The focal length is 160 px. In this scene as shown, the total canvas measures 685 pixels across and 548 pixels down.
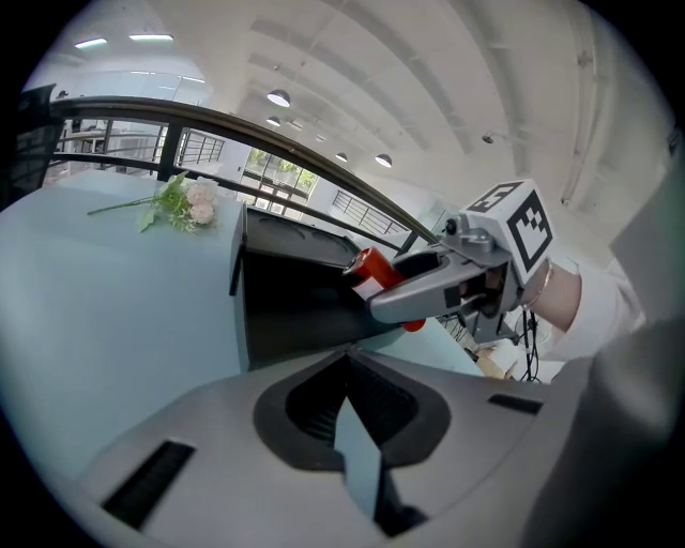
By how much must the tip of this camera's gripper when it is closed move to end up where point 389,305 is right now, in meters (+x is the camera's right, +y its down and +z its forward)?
(0.032, -0.026, 0.024)

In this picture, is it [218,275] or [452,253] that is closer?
[452,253]

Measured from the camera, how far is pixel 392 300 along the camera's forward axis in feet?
0.433

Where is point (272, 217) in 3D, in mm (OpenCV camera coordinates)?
(-131, -104, 278)

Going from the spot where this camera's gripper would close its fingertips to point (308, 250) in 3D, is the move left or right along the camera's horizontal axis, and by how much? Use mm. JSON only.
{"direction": "left", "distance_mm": 61}

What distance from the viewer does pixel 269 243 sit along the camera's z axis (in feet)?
0.663

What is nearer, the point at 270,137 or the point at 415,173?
the point at 270,137

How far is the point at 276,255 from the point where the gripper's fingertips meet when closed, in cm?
14.2

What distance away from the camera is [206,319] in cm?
14.3

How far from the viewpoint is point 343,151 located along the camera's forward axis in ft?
17.244

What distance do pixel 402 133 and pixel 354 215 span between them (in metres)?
3.301

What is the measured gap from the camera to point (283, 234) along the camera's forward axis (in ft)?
0.799

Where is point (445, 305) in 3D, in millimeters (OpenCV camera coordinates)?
(85, 27, 119)

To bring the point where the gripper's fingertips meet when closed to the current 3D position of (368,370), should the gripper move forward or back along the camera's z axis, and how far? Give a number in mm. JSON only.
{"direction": "back", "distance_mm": 31}

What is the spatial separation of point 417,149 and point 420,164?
1.777 ft

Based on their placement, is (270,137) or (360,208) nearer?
(270,137)

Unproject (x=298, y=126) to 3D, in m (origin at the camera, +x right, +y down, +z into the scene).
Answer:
(-1.502, -4.942, 4.218)

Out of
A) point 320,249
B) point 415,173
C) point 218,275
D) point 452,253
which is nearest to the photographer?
point 452,253

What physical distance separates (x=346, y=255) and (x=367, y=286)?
6.77 inches

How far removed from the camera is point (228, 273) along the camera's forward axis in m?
0.214

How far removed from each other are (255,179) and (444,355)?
650.0 cm

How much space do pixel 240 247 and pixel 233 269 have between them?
0.094 ft

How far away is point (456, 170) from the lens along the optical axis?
3519mm

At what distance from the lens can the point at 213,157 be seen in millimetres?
3624

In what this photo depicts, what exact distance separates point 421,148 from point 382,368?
6.181 meters

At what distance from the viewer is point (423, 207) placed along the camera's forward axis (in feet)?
15.271

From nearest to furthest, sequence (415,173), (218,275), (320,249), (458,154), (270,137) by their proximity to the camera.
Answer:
(218,275), (320,249), (270,137), (458,154), (415,173)
